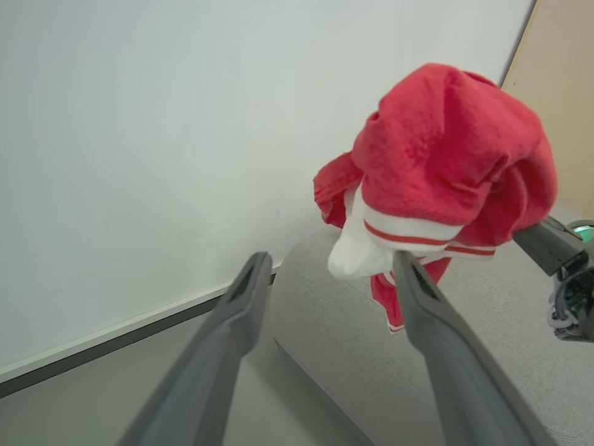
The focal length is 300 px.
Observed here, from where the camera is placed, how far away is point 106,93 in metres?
0.48

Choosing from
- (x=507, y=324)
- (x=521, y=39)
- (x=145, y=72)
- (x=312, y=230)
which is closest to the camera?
(x=507, y=324)

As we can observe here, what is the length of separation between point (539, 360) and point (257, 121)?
0.67 metres

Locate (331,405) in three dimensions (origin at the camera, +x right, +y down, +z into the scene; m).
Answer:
(0.064, 0.335, 0.529)

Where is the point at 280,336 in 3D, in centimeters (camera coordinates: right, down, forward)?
(-3.2, 22.6, 59.4)

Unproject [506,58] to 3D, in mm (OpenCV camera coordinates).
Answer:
(1037, -821, 1401)

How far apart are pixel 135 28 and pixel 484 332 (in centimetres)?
69.1

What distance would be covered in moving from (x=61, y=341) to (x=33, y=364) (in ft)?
0.19

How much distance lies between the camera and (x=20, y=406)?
567mm

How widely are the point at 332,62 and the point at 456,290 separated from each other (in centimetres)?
58.8

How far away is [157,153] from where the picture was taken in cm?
56.8

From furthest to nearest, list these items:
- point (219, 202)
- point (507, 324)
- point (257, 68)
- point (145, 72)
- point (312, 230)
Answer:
point (312, 230) → point (219, 202) → point (257, 68) → point (145, 72) → point (507, 324)

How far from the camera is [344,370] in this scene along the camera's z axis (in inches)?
18.93

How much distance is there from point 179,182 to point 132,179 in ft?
0.28

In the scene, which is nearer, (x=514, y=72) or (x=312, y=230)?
(x=312, y=230)

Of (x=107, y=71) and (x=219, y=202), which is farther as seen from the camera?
(x=219, y=202)

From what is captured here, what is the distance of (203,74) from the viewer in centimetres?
55.9

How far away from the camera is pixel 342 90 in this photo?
2.599 ft

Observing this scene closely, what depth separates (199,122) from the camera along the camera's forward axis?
593mm

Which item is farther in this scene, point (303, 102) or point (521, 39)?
point (521, 39)

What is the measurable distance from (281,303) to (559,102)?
5.064ft

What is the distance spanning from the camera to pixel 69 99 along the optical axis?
45.4 cm

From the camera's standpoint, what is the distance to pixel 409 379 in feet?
1.33
